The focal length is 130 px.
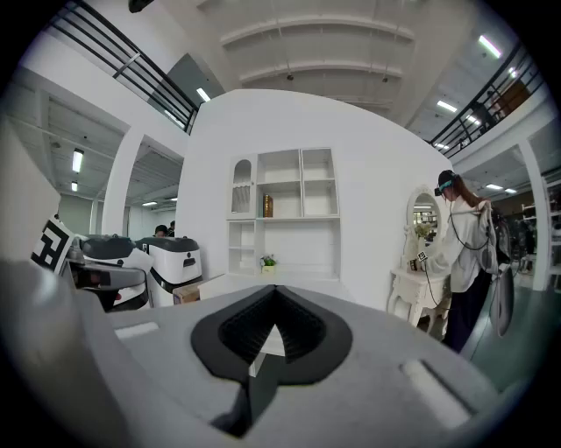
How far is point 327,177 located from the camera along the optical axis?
4.182ft

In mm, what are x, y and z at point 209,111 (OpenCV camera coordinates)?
(-1205, -1936, 1745)

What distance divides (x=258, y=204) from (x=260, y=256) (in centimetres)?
48.8

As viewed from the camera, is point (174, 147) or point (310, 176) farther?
point (174, 147)

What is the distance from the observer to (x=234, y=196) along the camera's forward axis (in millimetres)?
1189

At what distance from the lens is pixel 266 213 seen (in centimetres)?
119.8

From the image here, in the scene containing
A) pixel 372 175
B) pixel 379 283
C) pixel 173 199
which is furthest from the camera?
pixel 173 199

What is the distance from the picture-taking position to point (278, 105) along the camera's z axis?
1.475 m

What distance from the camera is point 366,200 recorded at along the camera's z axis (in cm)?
117.0

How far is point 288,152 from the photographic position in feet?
3.816

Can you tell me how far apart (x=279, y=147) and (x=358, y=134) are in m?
0.948

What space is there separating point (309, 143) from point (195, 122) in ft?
6.814

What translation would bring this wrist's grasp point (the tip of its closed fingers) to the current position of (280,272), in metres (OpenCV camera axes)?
(0.024, 0.435, 1.132)

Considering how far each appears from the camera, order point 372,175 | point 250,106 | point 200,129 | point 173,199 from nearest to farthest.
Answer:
point 372,175
point 250,106
point 200,129
point 173,199

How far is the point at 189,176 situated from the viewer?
1637mm

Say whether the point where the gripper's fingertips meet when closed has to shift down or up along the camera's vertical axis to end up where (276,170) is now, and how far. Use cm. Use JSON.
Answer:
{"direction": "up", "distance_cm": 62.3}

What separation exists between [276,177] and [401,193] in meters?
1.369

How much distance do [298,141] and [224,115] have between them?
1.314 m

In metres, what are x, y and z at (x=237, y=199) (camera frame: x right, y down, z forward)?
(-0.372, -0.216, 1.180)

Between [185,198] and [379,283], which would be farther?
[185,198]

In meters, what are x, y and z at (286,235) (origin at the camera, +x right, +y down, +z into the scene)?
(0.078, 0.132, 1.300)

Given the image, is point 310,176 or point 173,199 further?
point 173,199

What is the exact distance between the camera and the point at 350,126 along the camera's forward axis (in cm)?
126.6

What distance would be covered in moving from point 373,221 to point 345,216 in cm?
29.8

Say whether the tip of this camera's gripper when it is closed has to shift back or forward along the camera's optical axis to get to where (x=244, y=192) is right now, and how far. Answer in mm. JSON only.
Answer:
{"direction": "forward", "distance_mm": 1061}

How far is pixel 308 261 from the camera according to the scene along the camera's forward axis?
48.50 inches

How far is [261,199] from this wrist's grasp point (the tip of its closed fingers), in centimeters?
114.3
